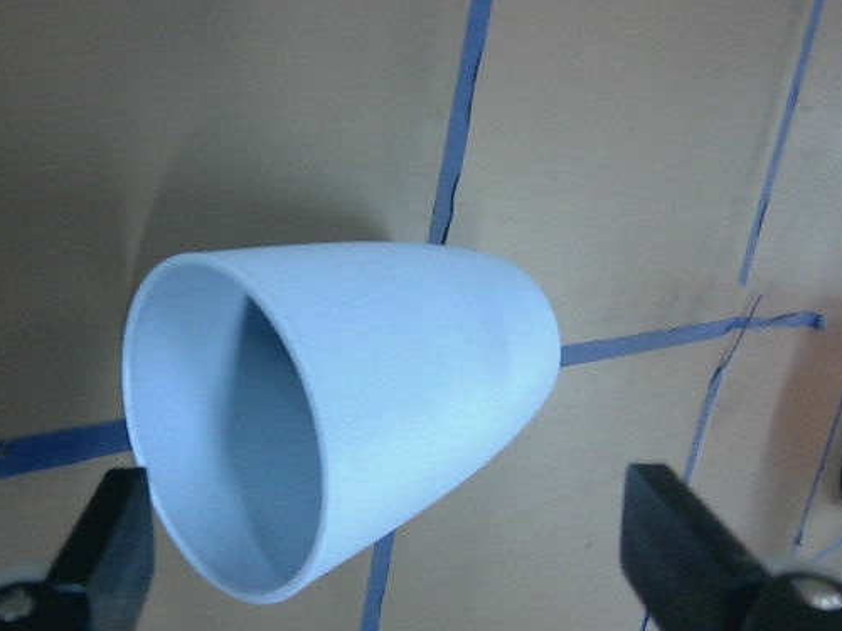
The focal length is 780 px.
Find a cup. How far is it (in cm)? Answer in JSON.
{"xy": [317, 387], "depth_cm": 14.9}
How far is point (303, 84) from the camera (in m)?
0.222
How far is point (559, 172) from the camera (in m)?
0.304
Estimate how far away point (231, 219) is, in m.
0.217
